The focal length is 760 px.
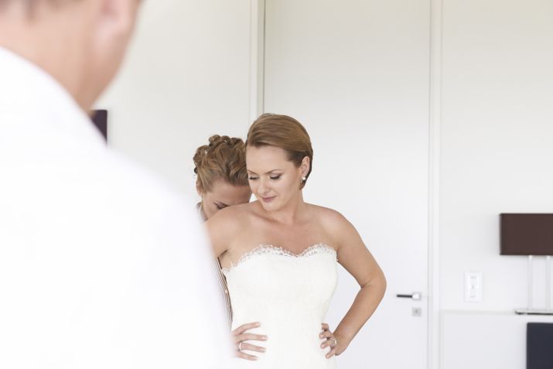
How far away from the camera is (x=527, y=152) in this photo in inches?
193

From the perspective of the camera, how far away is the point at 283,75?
513cm

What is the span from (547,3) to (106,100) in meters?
2.89

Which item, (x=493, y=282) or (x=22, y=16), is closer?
(x=22, y=16)

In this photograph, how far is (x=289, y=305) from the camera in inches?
109

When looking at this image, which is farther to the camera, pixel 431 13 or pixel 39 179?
pixel 431 13

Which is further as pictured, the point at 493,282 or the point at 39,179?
the point at 493,282

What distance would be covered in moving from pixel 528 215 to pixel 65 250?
4613 mm

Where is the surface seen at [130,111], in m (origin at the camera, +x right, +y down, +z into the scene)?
(-0.91, -0.46, 4.73)

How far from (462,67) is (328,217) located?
7.74 ft

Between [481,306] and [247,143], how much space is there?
2.65m

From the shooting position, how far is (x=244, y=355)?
9.10 ft

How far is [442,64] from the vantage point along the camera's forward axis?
196 inches

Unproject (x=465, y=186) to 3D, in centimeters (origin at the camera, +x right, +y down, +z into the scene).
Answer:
(122, 1, 493)

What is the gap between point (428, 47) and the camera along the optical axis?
16.4ft

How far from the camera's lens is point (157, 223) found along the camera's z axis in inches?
12.8

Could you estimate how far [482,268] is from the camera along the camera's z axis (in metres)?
4.88

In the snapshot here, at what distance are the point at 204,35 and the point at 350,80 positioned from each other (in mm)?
1036

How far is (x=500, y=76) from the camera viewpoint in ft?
16.3

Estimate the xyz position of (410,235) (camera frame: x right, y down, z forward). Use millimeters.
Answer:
(864, 330, 4930)

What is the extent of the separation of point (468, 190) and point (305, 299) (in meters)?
2.44
